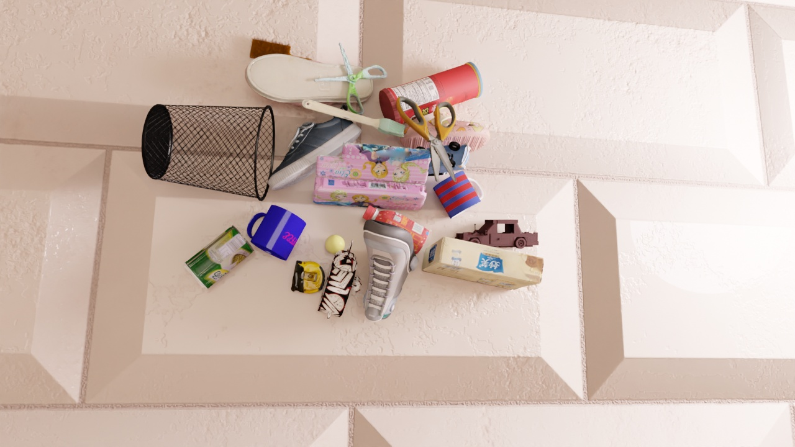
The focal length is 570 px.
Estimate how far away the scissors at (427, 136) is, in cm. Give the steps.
Opposite edges: (437, 105), (436, 179)
Physical size parallel to the image plane ≈ 14.7 cm
Apparent size = √((437 - 436)² + (179 - 105)²) = 74 px
Depth = focal length · physical size / apparent size = 570 · 14.7 / 74 = 113.2 cm
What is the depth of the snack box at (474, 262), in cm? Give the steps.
Opposite edges: (425, 252), (541, 275)
Physical size parallel to the image plane ≈ 23.9 cm
Apparent size = √((541 - 425)² + (275 - 252)²) = 118 px
Depth = focal length · physical size / apparent size = 570 · 23.9 / 118 = 115.4 cm
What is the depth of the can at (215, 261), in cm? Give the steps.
Opposite edges: (195, 276), (244, 238)
Physical size parallel to the image plane ≈ 12.2 cm
Apparent size = √((244 - 195)² + (276 - 238)²) = 62 px
Depth = focal length · physical size / apparent size = 570 · 12.2 / 62 = 112.2 cm
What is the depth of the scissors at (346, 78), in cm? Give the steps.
Opposite edges: (314, 78), (363, 111)
Physical size parallel to the image plane ≈ 12.6 cm
Apparent size = √((363 - 314)² + (111 - 78)²) = 59 px
Depth = focal length · physical size / apparent size = 570 · 12.6 / 59 = 121.7 cm
